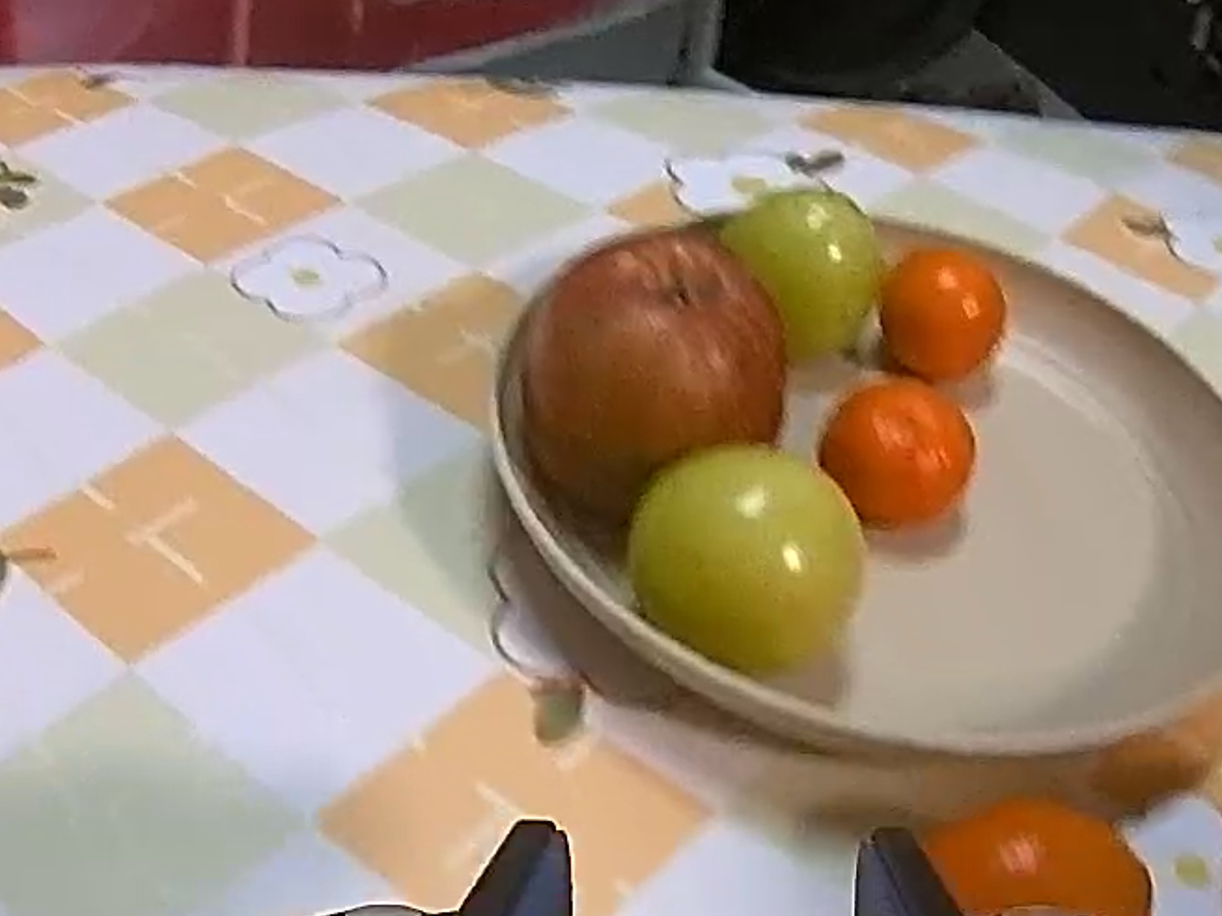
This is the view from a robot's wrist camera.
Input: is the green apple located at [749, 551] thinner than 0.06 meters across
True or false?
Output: true
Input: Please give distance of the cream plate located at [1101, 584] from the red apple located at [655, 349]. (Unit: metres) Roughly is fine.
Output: I get 0.13 meters.
